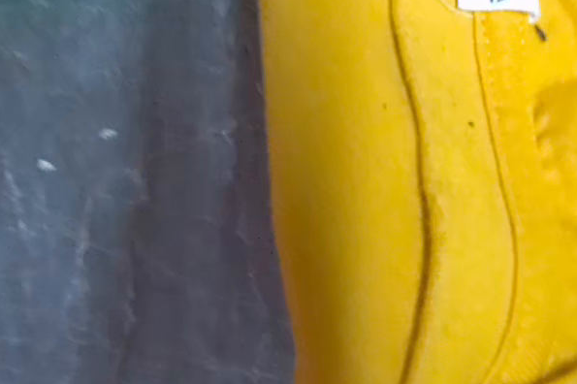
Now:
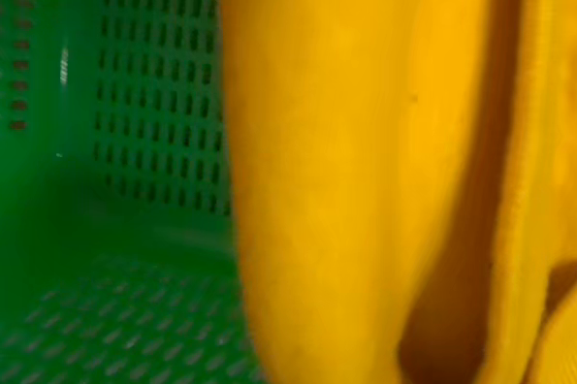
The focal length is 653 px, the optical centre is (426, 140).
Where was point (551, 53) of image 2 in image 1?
moved
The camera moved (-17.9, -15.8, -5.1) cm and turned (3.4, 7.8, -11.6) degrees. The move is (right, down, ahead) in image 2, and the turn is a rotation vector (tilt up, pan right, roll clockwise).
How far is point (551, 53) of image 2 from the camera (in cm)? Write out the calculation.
Same point in image 1: it moved, so can't triangulate
Depth ≈ 8.5 cm
